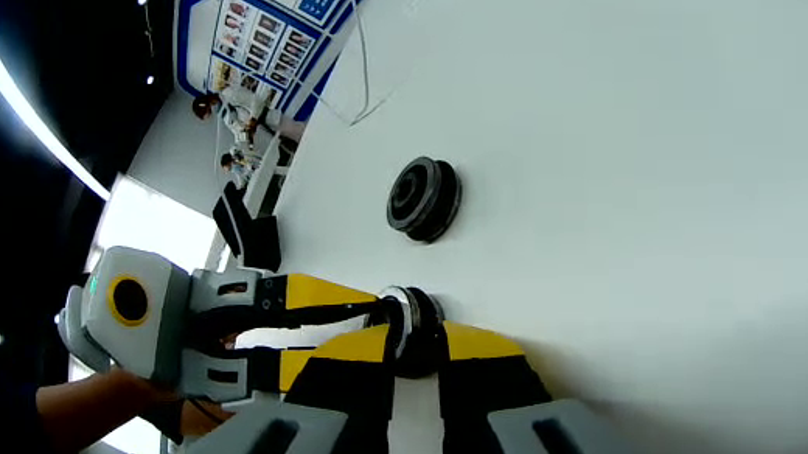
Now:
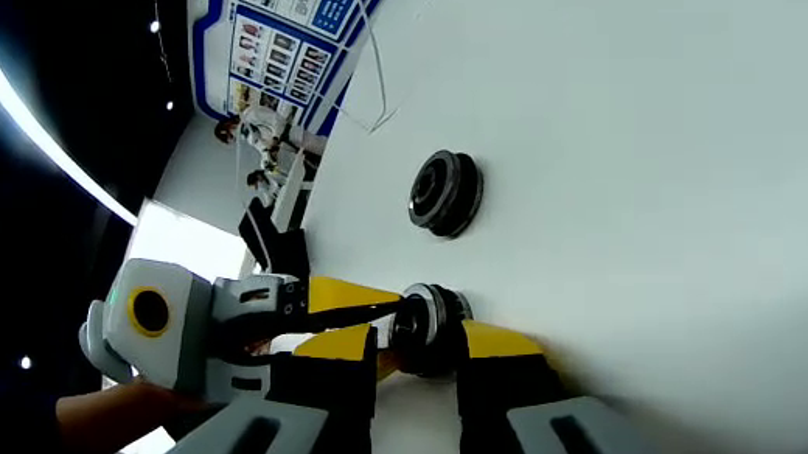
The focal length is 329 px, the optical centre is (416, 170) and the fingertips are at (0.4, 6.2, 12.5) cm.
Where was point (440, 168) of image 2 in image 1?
[420, 175]
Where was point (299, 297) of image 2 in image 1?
[276, 293]
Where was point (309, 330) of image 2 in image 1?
[286, 325]
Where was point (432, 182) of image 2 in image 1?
[412, 188]
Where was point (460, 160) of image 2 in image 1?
[441, 168]
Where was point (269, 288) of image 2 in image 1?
[247, 282]
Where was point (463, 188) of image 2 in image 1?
[443, 195]
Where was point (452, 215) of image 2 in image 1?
[430, 220]
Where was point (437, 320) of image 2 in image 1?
[411, 322]
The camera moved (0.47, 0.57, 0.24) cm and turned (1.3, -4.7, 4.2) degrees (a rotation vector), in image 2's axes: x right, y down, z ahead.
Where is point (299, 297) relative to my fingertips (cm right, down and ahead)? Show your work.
Match in image 1: (276, 293)
Lens distortion: too large to triangulate
Depth ≈ 14.9 cm
Right of the camera ≈ -5.9 cm
Down from the camera ≈ 6.4 cm
From the fingertips = (right, down, depth) - fingertips = (-5.9, 6.4, 14.9) - (0.4, 6.2, 12.5) = (-6.3, 0.2, 2.4) cm
Between the fingers? no
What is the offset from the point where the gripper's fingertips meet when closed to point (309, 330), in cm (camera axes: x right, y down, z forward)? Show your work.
Match in image 1: (286, 325)
Lens distortion: too large to triangulate
Depth ≈ 14.5 cm
Right of the camera ≈ -5.3 cm
Down from the camera ≈ 8.0 cm
From the fingertips = (right, down, depth) - fingertips = (-5.3, 8.0, 14.5) - (0.4, 6.2, 12.5) = (-5.7, 1.8, 2.0) cm
Between the fingers? no
